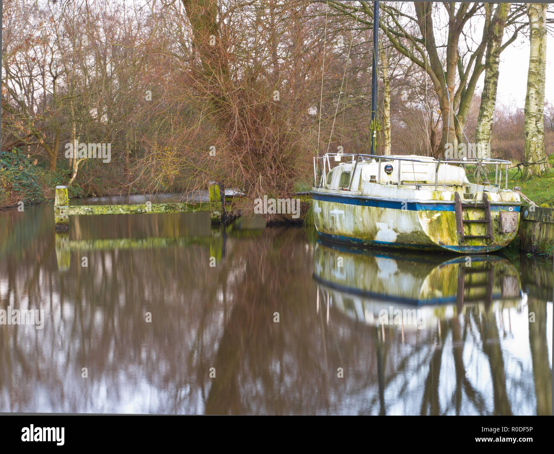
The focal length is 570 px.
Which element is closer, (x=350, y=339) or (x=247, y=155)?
(x=350, y=339)

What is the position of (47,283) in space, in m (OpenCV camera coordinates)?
(-3.68, 0.90, 9.05)

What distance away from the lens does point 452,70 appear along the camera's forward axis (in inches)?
711

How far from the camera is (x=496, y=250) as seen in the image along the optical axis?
11359 millimetres

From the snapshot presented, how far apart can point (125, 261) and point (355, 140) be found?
33.8ft

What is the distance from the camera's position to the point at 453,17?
1766cm

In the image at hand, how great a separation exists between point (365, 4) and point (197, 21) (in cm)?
576

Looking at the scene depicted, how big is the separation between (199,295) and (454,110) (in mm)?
15567

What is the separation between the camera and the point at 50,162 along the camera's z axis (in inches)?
1044

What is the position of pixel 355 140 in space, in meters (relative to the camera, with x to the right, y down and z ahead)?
(2.67, -2.95, 19.30)

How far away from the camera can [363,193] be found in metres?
11.7

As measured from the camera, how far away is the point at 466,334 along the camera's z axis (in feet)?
19.6

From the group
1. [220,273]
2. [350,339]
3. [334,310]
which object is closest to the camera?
[350,339]

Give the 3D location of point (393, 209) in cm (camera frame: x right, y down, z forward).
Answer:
(228, -35, 1112)

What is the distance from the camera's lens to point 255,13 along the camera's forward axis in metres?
14.8

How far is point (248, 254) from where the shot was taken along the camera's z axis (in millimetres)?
12180

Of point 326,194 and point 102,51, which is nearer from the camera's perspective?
point 326,194

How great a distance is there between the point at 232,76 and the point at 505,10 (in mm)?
8115

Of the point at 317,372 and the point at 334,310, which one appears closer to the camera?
the point at 317,372

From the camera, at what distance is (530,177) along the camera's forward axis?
14.7 metres

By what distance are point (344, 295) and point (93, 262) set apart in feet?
17.7

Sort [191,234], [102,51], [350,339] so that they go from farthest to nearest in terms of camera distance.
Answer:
[102,51] > [191,234] > [350,339]

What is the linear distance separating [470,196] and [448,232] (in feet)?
5.01
